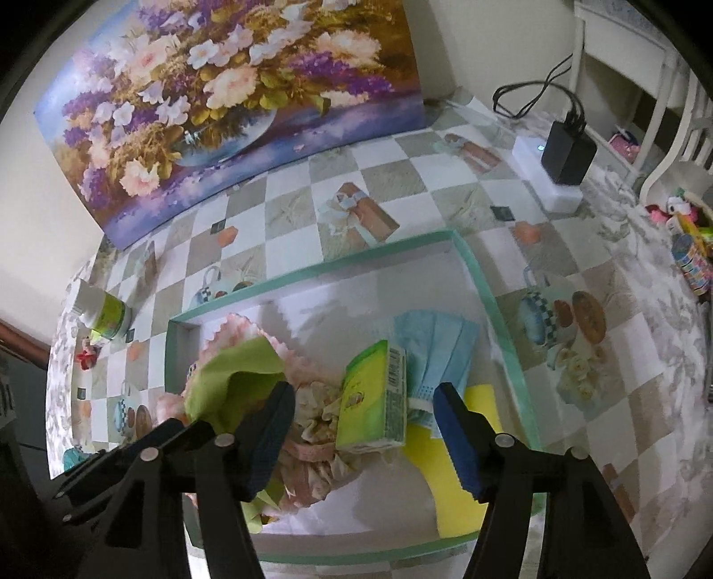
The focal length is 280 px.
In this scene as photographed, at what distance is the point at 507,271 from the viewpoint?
221 millimetres

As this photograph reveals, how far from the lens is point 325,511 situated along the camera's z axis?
172 millimetres

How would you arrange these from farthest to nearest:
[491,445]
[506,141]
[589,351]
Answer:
1. [506,141]
2. [589,351]
3. [491,445]

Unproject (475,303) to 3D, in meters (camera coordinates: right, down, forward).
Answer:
(0.094, -0.008, 0.211)

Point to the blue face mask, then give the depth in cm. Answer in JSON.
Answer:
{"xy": [439, 345], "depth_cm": 17.6}

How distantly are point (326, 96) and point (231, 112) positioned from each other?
13.0 centimetres

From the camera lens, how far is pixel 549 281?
212 mm

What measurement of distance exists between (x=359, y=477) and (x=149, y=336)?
1.000 ft

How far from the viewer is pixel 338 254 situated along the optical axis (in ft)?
0.850

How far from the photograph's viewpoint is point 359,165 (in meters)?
0.306

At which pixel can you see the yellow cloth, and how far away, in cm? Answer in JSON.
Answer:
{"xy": [445, 472], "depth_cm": 14.6}

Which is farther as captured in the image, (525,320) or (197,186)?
(197,186)

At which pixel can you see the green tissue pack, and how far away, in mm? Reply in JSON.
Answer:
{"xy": [374, 396], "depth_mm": 153}

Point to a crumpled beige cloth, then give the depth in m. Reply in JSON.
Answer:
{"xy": [319, 411], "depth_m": 0.176}

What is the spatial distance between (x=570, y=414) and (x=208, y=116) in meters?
0.525

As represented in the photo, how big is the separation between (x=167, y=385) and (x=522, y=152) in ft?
1.576

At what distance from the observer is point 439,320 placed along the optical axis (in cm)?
19.2

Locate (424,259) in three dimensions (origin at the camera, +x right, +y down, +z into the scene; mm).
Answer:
(57, -48, 236)

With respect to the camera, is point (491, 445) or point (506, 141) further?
point (506, 141)

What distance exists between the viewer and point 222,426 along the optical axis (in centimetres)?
14.3

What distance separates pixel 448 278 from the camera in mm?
226
